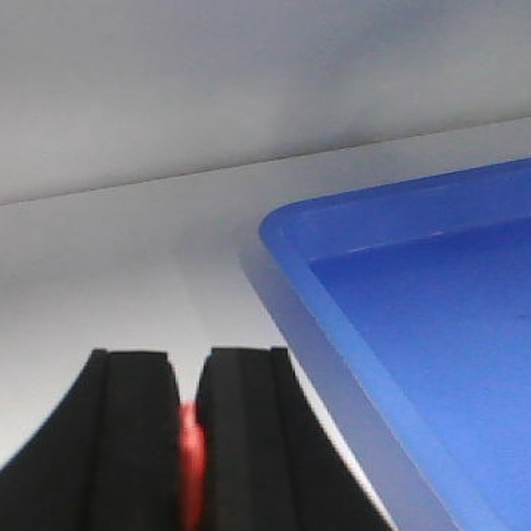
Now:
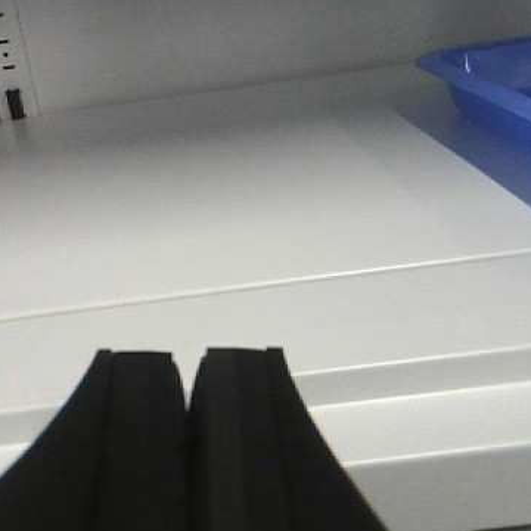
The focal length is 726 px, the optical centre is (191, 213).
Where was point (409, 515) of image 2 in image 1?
out of view
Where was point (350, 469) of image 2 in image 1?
out of view
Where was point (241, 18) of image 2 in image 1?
[79, 121]
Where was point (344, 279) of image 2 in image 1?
out of view
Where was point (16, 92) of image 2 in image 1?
out of view
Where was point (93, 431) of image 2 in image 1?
on the gripper
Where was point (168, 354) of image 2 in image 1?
on the gripper
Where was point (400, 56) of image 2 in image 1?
[241, 153]
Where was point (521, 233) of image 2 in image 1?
hidden
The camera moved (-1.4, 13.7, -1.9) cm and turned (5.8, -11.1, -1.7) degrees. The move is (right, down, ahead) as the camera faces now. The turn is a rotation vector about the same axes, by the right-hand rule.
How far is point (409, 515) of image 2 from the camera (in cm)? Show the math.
Match in image 1: out of view, so can't triangulate
Depth by eye ≈ 17.4 cm
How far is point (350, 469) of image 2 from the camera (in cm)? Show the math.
Match in image 1: out of view, so can't triangulate
Depth by eye ≈ 17.2 cm
